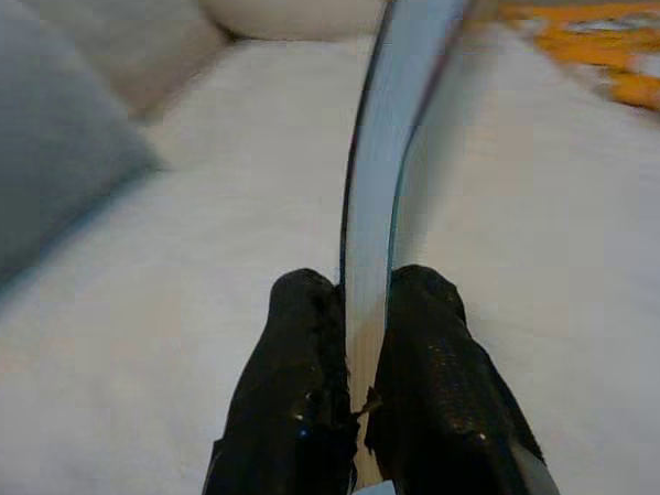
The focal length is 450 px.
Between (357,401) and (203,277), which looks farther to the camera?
(203,277)

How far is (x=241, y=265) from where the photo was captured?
408 mm

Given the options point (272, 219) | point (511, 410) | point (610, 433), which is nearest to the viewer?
point (511, 410)

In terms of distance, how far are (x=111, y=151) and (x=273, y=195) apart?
0.195 m

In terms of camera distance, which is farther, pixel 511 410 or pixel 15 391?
pixel 15 391

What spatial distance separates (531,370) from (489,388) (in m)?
0.282

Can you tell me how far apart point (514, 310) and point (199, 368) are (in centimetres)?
24.2

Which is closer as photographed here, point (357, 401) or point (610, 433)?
point (357, 401)

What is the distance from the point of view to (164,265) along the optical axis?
41.2 centimetres

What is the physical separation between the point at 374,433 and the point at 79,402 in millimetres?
302

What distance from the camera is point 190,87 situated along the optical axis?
33.77 inches

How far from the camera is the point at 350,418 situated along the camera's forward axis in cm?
6.7

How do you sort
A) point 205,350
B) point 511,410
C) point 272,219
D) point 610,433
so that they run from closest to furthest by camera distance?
point 511,410 < point 610,433 < point 205,350 < point 272,219

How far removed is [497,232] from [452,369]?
0.396 meters

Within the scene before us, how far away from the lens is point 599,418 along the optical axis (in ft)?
0.928

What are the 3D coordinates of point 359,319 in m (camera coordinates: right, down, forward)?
(0.005, 0.012, 0.072)

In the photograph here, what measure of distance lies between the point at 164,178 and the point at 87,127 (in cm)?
10.4

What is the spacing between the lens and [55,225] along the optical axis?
1.478 ft

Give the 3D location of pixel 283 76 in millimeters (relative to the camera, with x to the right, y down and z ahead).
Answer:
(-91, -333, 868)

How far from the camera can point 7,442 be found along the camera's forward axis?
28.7 cm

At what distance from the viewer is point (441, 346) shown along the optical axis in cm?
6.4

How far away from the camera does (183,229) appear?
0.458 meters

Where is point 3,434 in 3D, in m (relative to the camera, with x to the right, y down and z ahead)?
(-0.214, 0.123, 0.290)
